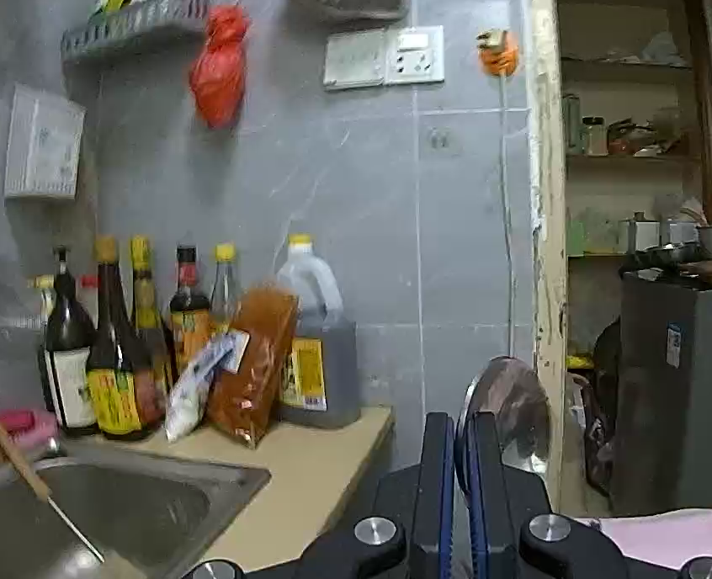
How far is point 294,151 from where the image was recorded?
72.7 centimetres

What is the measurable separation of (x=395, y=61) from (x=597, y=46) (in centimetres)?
155.0

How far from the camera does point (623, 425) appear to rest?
4.476 ft

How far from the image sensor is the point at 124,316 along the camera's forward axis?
63.9 centimetres

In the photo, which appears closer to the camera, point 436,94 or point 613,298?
point 436,94

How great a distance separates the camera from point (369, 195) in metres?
0.71

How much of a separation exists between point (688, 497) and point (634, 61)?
1572 mm

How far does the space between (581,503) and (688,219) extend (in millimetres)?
1088

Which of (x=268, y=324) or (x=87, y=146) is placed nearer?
(x=268, y=324)

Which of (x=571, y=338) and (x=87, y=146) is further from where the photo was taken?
(x=571, y=338)

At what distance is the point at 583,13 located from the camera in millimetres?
1751

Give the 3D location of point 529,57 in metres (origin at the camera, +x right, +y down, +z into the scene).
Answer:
(0.228, -0.323, 0.635)

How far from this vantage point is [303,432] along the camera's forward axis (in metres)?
0.65

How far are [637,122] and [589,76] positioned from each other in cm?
26.8

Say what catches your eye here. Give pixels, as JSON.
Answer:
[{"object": "big spoon", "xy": [507, 411]}]

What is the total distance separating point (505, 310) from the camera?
68.0cm

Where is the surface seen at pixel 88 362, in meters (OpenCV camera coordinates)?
(-0.358, 0.092, 0.616)

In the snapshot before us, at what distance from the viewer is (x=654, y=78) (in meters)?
1.70
